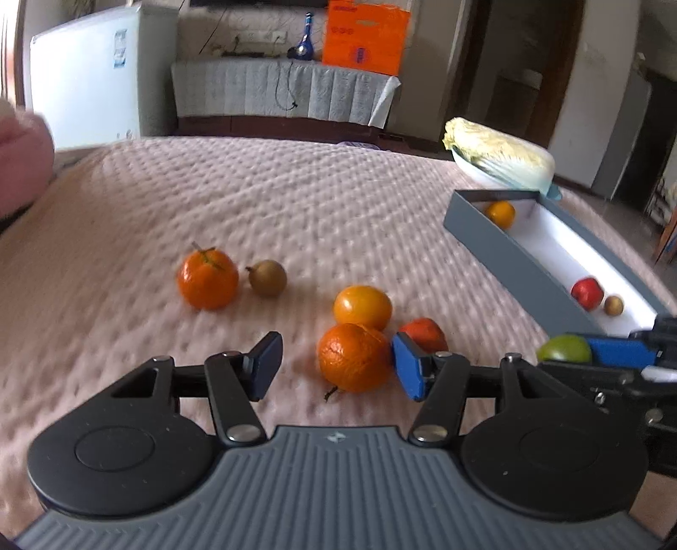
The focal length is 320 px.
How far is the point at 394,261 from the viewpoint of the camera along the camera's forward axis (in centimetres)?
25.9

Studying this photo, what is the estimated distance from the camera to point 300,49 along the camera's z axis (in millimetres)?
1511

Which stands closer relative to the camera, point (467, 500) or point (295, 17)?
point (467, 500)

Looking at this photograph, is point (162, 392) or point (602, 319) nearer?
point (162, 392)

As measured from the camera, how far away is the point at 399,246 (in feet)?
0.906

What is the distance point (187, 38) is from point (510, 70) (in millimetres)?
3145

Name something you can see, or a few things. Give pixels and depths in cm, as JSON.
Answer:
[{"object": "wrinkled orange", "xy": [355, 356], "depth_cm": 14.7}, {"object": "smooth yellow-orange fruit", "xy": [362, 307], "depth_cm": 18.1}, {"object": "small brown fruit", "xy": [267, 277], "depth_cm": 19.8}, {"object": "reddish fruit", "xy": [424, 334], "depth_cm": 15.4}, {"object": "stemmed tangerine", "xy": [207, 279], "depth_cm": 17.6}]

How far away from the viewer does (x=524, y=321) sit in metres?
0.222

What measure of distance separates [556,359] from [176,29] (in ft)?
7.224

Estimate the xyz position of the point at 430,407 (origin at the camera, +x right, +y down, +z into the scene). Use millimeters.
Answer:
(23, 35, 70)

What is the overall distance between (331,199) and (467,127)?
0.958 ft

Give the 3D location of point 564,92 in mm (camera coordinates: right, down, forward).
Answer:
(1803, -1382, 1741)

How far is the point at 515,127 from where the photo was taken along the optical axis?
2.573m

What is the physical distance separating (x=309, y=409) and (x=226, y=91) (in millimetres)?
1721

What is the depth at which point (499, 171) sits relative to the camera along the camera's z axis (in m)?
0.429

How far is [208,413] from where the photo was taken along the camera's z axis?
0.445 feet

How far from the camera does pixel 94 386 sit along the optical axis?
127 millimetres

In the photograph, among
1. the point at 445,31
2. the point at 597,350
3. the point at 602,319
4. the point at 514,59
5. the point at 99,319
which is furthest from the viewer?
the point at 514,59
